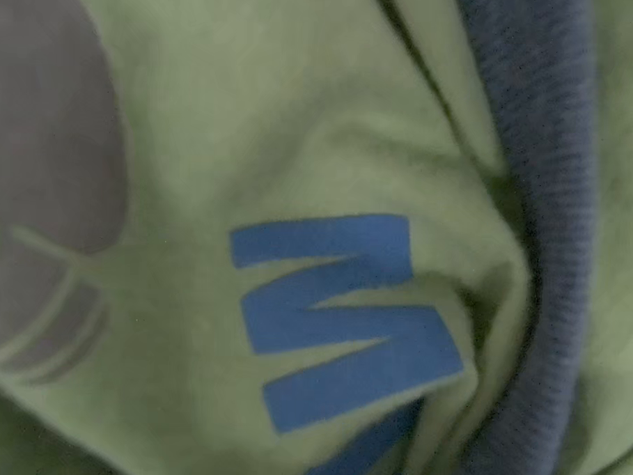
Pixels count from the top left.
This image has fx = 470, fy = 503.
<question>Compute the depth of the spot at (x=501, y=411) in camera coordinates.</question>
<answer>Maybe 2.7 inches.</answer>
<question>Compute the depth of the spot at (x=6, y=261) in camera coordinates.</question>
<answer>Maybe 2.8 inches.</answer>
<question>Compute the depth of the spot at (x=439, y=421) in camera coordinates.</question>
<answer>Maybe 2.9 inches.</answer>
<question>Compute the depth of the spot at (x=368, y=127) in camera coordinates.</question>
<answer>Maybe 2.9 inches.</answer>
